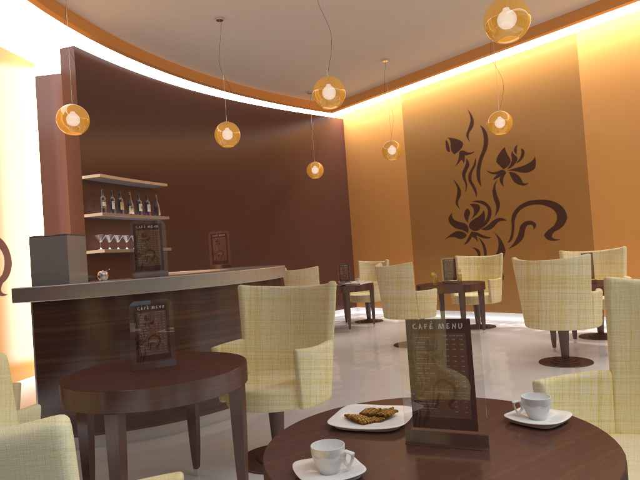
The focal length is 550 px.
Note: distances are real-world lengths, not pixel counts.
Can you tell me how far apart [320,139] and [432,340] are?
935 centimetres

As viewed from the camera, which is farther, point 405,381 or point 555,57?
point 555,57

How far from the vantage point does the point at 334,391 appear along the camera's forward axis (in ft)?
15.5

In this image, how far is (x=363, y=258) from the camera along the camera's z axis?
34.8ft

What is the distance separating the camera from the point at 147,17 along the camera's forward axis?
629 cm

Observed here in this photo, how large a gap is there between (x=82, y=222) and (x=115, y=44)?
2214mm

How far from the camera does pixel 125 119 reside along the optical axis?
7.21 m

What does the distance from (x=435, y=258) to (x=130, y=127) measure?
518 cm

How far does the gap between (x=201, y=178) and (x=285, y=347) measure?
5.38 meters

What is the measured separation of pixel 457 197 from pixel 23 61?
638 centimetres

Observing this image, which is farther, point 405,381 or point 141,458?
point 141,458

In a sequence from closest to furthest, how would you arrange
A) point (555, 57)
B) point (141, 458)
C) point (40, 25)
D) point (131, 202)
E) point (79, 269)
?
point (141, 458)
point (79, 269)
point (40, 25)
point (131, 202)
point (555, 57)

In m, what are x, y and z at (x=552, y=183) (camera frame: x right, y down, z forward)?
(3.23, -0.79, 7.71)

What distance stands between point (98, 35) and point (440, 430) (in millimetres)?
6472

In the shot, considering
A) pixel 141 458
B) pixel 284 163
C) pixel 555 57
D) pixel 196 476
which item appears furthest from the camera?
pixel 284 163

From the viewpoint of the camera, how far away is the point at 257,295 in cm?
362

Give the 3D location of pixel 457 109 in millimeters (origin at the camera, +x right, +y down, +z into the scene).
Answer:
(2200, -2080, 8848)

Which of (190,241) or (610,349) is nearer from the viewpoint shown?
(610,349)

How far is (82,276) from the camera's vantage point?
154 inches

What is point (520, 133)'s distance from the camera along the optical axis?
8038 millimetres

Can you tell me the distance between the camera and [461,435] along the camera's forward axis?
1373 mm

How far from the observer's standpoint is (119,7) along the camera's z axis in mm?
5999

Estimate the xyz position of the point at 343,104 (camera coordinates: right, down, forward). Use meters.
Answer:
(0.43, -2.51, 10.24)
